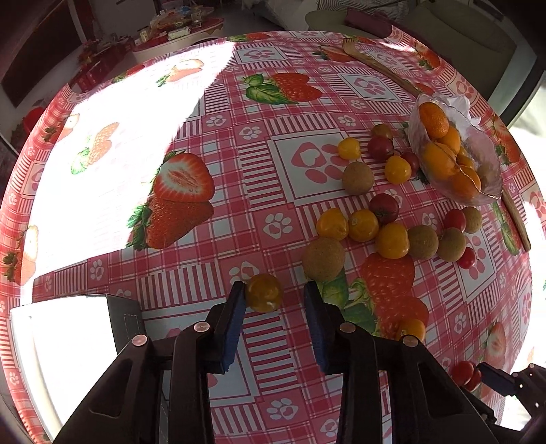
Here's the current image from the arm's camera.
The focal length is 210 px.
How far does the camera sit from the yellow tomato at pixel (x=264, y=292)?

approx. 111 mm

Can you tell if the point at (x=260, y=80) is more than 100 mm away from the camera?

yes

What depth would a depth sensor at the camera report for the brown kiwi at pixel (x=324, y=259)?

approx. 115 mm

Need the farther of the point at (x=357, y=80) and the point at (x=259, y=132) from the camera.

the point at (x=357, y=80)

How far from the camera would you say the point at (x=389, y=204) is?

approx. 128 mm

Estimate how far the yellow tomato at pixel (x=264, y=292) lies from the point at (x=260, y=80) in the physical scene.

approx. 239 mm

